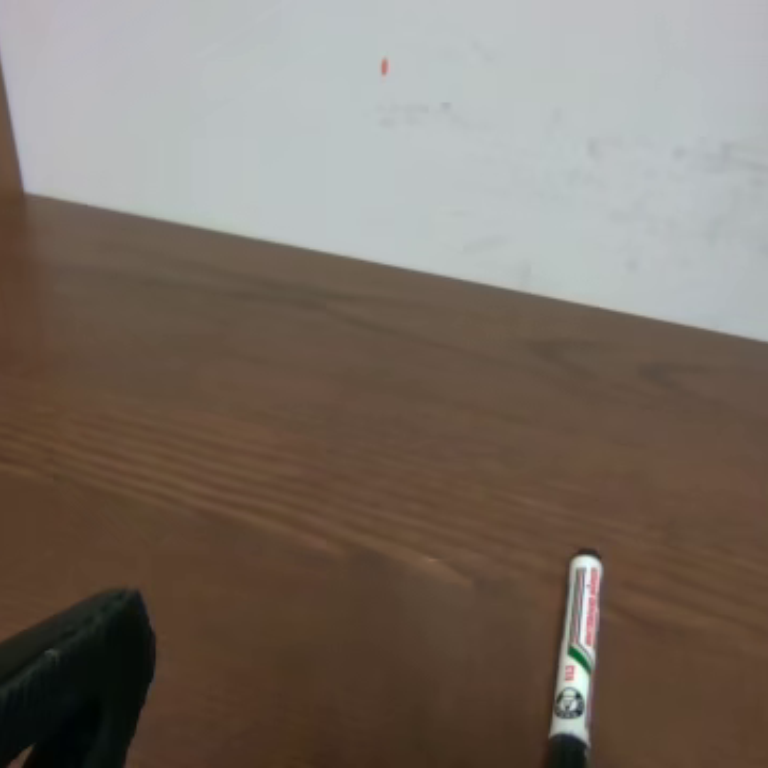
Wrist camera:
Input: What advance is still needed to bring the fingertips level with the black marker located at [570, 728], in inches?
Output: 4.0 in
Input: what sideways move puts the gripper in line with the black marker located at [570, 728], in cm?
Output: right by 3.8 cm
